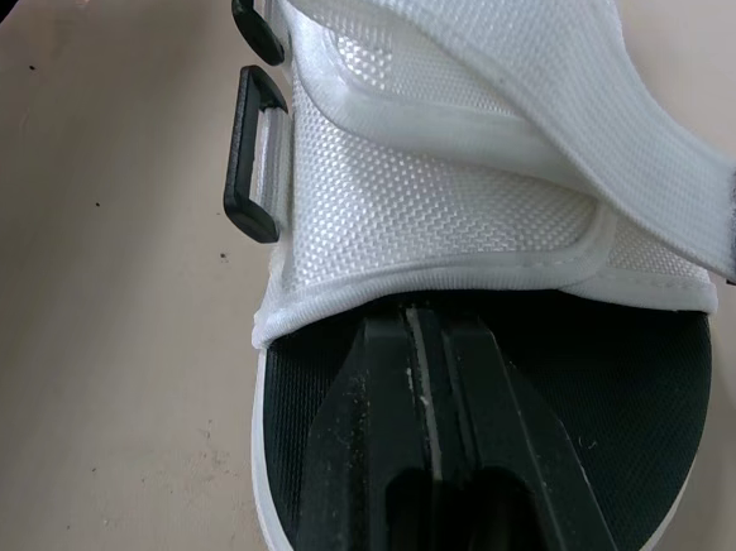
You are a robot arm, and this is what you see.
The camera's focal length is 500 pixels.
[request] Is pixel (105, 191) or is pixel (612, 437) the farther one from the camera?
[reply] Pixel (105, 191)
[request] How far does pixel (320, 41) lie from the point of view of this shot?
[reply] 85 millimeters
[request] pixel (141, 118) further than 76 millimeters from cam
Reply YES or NO.
[reply] YES
[request] Find the distance between pixel (307, 121) and the camera.
[reply] 97 millimeters
